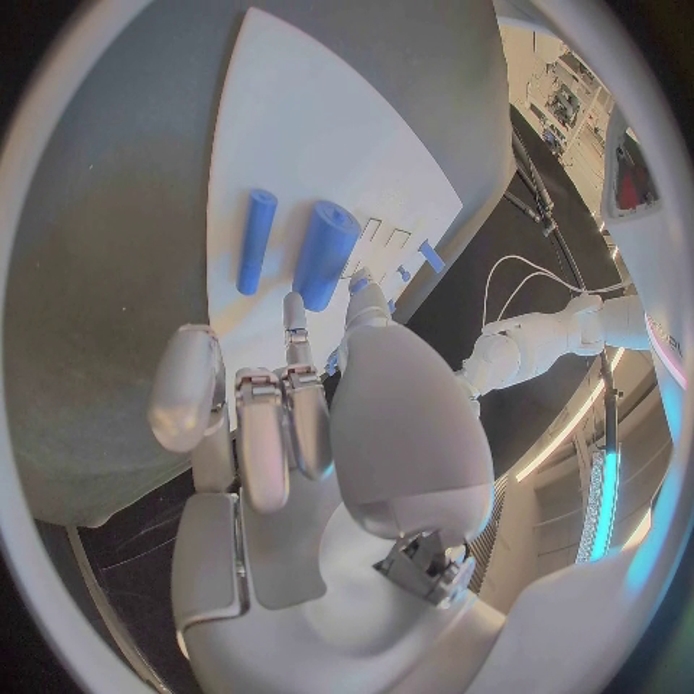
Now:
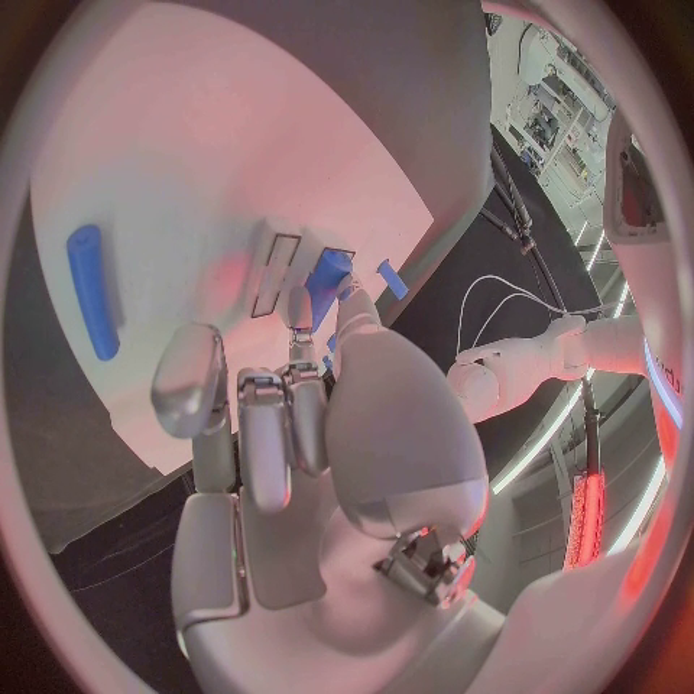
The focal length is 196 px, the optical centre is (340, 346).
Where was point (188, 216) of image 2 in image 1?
[320, 197]
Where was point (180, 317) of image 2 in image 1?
[292, 271]
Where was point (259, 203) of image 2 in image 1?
[359, 194]
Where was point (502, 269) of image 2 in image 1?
[524, 250]
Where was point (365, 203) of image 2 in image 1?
[416, 195]
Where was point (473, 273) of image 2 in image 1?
[497, 253]
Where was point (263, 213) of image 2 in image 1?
[360, 201]
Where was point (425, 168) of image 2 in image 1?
[458, 165]
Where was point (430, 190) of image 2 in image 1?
[460, 181]
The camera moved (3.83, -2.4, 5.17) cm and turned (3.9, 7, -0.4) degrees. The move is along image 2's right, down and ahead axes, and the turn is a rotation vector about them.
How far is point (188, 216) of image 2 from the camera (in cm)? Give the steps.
Same point in image 1: (320, 197)
Lens distortion: too large to triangulate
Estimated depth ≈ 6.1 cm
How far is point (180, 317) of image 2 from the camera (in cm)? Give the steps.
Same point in image 1: (292, 271)
Lens distortion: too large to triangulate
Estimated depth ≈ 9.0 cm
